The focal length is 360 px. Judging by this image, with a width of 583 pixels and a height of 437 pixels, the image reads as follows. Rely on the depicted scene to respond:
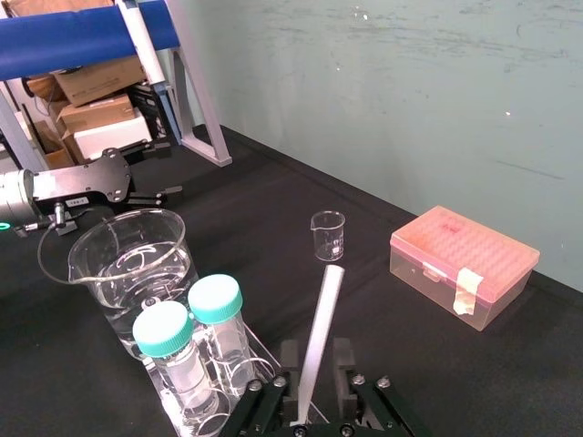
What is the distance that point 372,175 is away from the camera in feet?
3.03

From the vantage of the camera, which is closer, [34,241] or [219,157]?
[34,241]

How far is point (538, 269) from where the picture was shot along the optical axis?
680 mm

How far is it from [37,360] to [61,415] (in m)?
0.08

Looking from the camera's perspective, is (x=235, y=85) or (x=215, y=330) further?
(x=235, y=85)

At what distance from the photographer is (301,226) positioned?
1.635ft

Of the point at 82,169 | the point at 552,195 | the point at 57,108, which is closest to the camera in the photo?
the point at 82,169

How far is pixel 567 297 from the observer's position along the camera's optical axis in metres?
0.36

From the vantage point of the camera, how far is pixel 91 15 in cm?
49.9

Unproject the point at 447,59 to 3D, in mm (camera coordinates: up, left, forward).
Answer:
(296, -273, 638)

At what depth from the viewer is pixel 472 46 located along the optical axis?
596 millimetres

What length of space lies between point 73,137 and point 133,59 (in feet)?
1.47

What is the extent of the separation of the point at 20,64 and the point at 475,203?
787mm

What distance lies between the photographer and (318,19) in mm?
826

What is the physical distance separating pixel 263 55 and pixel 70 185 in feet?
2.69

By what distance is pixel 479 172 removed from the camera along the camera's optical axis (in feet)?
2.25

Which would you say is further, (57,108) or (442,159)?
(57,108)

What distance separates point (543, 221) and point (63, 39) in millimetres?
812

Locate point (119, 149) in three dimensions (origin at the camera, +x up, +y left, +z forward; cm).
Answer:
(8.9, 20.9, 42.5)

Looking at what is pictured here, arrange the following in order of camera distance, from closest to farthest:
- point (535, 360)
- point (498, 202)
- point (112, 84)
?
point (535, 360)
point (498, 202)
point (112, 84)

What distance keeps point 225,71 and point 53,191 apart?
1.02 meters

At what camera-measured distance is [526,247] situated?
34.3 centimetres

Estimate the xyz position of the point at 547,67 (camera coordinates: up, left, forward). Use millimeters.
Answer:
(233, -375, 528)
